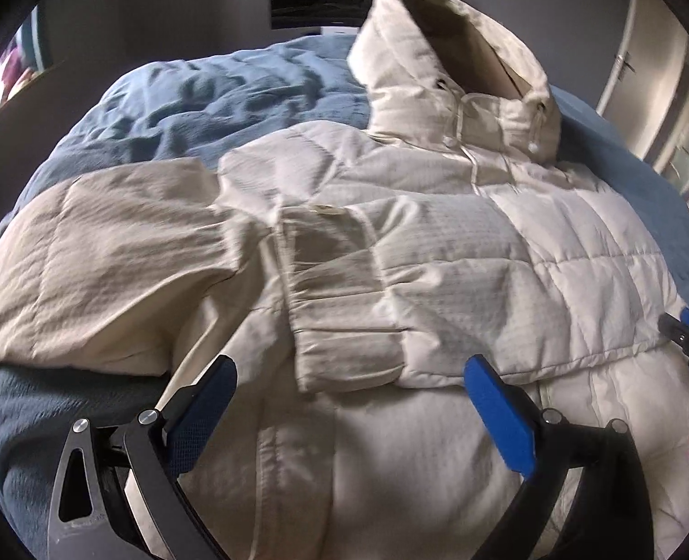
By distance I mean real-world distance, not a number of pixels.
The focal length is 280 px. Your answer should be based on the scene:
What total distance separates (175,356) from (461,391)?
157 mm

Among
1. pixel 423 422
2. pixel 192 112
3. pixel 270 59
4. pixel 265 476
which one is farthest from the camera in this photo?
pixel 270 59

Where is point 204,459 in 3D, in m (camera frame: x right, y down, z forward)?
(-0.056, 0.071, 0.085)

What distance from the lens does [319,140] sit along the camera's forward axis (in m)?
0.252

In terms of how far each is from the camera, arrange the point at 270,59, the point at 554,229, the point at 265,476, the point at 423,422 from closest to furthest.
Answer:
the point at 265,476 < the point at 423,422 < the point at 554,229 < the point at 270,59

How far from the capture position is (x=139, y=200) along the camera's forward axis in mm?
165

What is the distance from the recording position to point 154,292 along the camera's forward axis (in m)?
0.123

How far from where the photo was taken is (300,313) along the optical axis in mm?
133

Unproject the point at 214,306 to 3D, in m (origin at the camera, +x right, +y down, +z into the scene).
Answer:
(-0.068, 0.014, 0.136)

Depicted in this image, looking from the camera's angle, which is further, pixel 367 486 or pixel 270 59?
pixel 270 59

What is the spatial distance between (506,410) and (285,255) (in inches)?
4.75

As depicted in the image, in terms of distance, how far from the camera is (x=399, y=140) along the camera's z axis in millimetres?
276

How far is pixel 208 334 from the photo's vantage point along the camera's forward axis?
0.415 ft

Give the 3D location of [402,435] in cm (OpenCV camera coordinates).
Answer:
(2.7, 7.3, 11.5)

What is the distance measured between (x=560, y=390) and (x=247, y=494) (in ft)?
0.639

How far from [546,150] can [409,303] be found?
0.989 ft

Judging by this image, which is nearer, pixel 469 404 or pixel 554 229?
pixel 469 404

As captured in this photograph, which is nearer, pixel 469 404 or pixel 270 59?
pixel 469 404

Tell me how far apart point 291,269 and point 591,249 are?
256mm

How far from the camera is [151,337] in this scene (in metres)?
0.121

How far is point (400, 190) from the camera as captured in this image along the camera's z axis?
225 mm

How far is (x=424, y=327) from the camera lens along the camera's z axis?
5.11 inches

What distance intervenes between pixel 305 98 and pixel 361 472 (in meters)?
0.433
